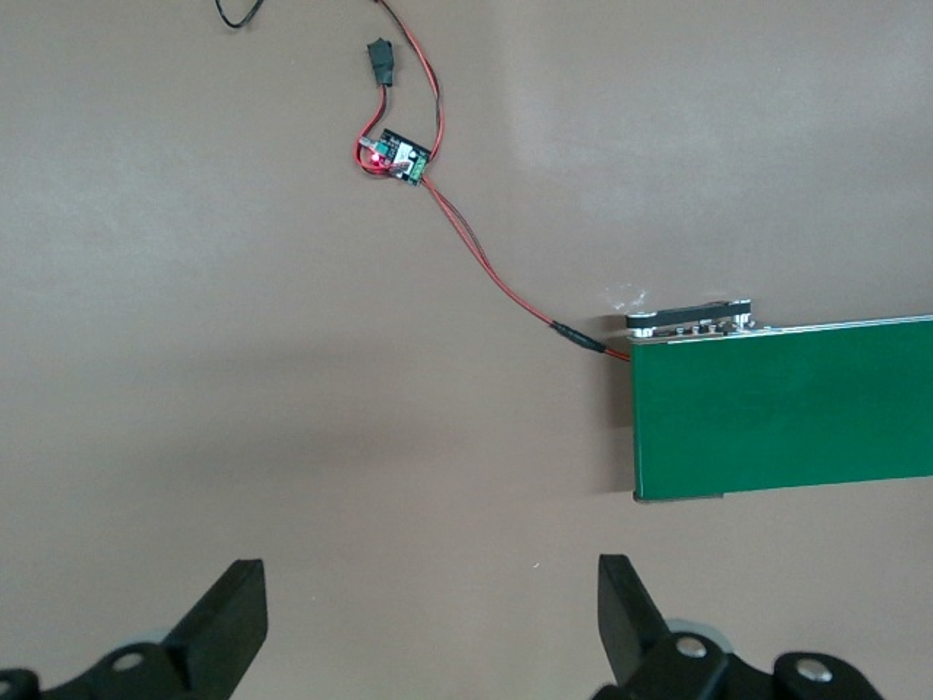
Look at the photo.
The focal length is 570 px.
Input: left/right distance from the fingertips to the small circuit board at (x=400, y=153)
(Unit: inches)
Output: 2.2 inches left, approximately.
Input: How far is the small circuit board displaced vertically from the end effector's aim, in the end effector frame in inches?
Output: Estimate: 8.6 inches up.
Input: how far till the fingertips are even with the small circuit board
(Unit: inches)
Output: About 15.1 inches along the axis.
